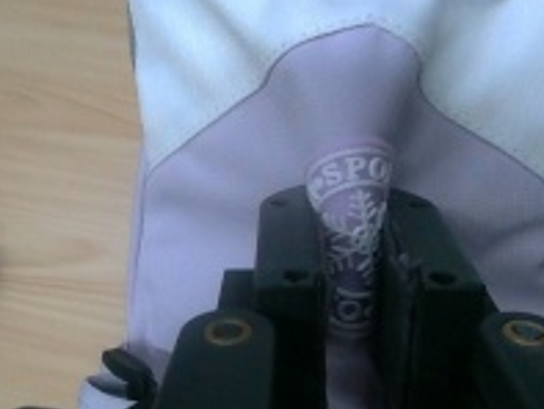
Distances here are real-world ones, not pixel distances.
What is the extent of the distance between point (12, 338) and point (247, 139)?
15.8 centimetres

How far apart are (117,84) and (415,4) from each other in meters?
0.20

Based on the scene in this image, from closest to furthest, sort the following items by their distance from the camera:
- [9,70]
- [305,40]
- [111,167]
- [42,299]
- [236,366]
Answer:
1. [236,366]
2. [305,40]
3. [42,299]
4. [111,167]
5. [9,70]

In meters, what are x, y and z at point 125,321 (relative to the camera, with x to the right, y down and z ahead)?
(-0.052, 0.042, 0.215)

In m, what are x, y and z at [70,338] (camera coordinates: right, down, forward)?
(-0.072, 0.048, 0.217)

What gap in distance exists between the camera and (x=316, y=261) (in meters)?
0.08

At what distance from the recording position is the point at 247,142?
0.356 feet

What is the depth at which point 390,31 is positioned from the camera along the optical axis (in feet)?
0.32

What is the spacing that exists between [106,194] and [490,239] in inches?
6.92

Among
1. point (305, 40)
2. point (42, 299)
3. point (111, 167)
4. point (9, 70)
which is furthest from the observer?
point (9, 70)

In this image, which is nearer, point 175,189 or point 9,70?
point 175,189

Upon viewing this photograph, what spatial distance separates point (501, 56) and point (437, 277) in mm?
53

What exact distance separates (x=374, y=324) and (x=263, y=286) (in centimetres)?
2.5

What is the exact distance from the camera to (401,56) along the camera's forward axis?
3.82 inches

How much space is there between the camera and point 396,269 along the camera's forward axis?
0.08 m

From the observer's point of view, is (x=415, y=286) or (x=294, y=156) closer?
(x=415, y=286)

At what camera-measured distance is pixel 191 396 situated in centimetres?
6.1

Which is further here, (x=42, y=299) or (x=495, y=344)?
(x=42, y=299)

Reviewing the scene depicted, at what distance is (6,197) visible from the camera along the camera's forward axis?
0.840 ft

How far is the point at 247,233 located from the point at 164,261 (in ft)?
0.06

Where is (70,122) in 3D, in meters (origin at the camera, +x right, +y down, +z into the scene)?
(-0.090, -0.036, 0.271)

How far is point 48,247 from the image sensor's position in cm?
23.9

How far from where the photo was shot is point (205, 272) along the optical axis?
119 millimetres
